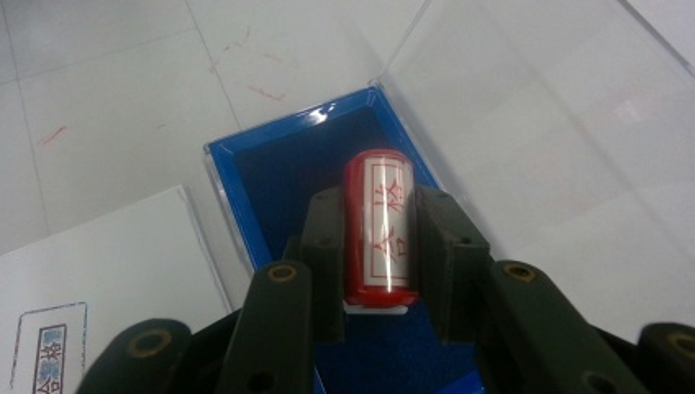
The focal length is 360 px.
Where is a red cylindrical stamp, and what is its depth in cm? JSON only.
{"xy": [379, 184], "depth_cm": 9.5}
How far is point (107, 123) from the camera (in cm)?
17.2
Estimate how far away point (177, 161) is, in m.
0.17
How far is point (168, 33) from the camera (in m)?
0.19
